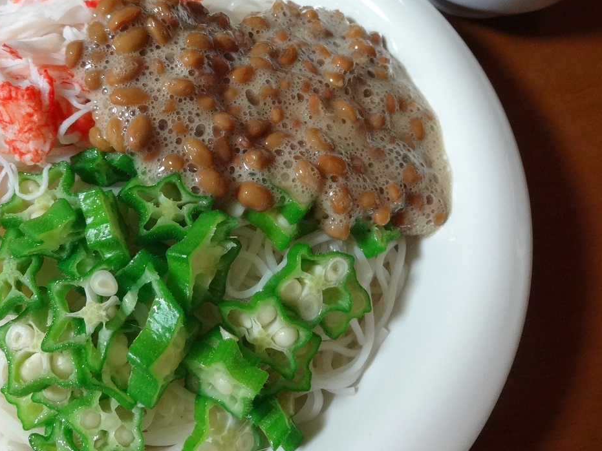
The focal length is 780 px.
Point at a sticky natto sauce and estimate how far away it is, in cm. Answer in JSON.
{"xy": [264, 108], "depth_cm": 21.3}
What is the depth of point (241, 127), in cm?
20.9
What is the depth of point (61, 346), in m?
0.186
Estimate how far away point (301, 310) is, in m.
0.199
